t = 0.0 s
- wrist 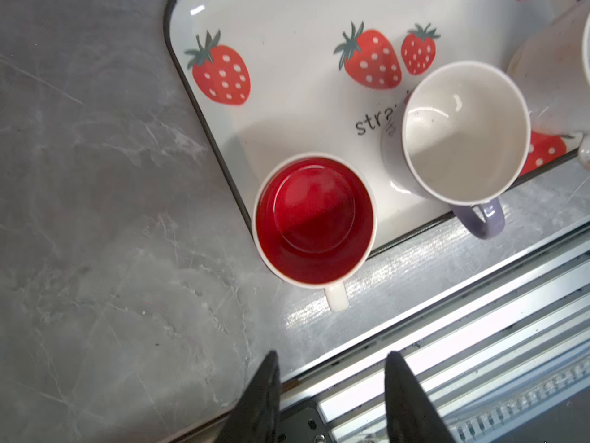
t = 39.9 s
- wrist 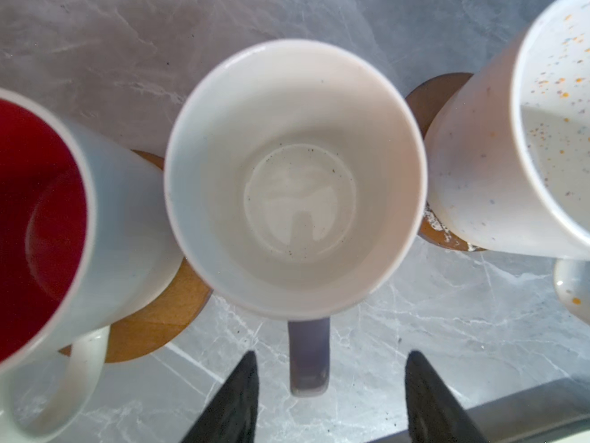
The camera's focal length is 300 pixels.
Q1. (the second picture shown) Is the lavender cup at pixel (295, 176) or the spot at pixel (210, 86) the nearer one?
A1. the spot at pixel (210, 86)

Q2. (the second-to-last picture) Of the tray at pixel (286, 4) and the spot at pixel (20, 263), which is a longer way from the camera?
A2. the spot at pixel (20, 263)

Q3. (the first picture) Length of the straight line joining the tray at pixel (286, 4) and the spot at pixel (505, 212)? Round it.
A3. about 27 centimeters

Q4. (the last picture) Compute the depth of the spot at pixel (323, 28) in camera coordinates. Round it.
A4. about 20 centimeters

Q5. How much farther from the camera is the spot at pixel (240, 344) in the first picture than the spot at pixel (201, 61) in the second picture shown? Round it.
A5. 11 centimeters

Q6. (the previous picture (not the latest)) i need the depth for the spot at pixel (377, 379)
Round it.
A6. about 30 centimeters

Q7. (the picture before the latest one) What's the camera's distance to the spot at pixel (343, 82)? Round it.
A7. about 26 centimeters

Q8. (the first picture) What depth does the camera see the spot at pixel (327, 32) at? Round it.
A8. about 26 centimeters

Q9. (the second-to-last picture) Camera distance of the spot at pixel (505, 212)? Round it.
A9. about 27 centimeters

